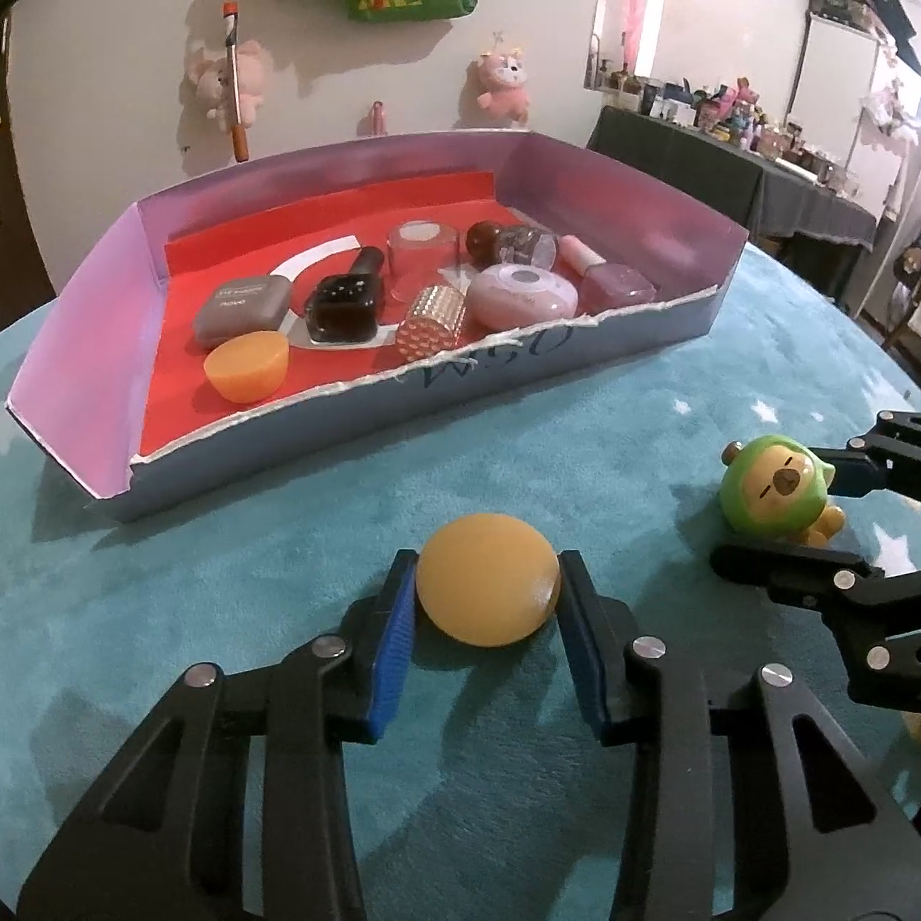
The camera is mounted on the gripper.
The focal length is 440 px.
If you measured straight from the smooth yellow ball @ (487, 577) to the shallow box @ (696, 244) with a ruler, what would you get? Tell me briefly. Answer: roughly 217 millimetres
Any idea how wide the smooth yellow ball @ (487, 577) is? Tell me briefly. Answer: About 37 millimetres, judging by the image.
What's the depth to the smooth yellow ball @ (487, 577)? Tell me briefly. Answer: Approximately 105 millimetres.
Where along the depth axis is the shallow box, counting from the camera? Tell me briefly. Answer: Around 208 millimetres.
